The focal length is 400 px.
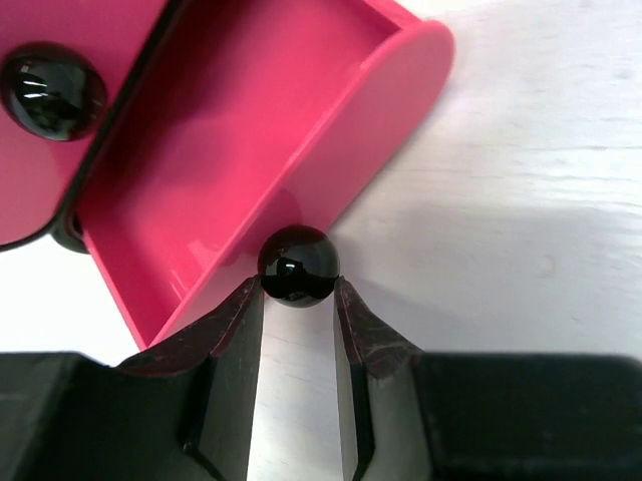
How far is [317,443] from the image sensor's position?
0.179 meters

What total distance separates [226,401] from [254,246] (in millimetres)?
57

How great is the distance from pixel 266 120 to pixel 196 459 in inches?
5.94

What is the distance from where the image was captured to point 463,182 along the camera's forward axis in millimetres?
147

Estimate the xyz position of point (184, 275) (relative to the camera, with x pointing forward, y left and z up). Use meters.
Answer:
(0.214, 0.070, -0.017)

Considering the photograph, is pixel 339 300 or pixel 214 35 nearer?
pixel 339 300

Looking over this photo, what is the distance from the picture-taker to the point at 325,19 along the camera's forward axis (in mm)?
170

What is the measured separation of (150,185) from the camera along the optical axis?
22.9cm

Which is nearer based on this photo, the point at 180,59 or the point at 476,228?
the point at 476,228

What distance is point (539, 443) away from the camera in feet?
0.095

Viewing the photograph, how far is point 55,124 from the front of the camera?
0.123 metres

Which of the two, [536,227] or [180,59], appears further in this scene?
[180,59]

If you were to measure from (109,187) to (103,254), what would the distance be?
0.053m

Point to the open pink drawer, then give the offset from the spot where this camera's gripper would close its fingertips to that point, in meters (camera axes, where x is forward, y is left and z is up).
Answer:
(231, 131), offset (0.050, 0.036, 0.074)

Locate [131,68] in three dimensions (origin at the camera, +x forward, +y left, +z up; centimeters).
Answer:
(14.8, 6.9, 6.7)

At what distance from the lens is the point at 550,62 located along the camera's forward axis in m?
0.133

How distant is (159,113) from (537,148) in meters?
0.192

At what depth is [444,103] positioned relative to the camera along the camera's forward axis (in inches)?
5.96
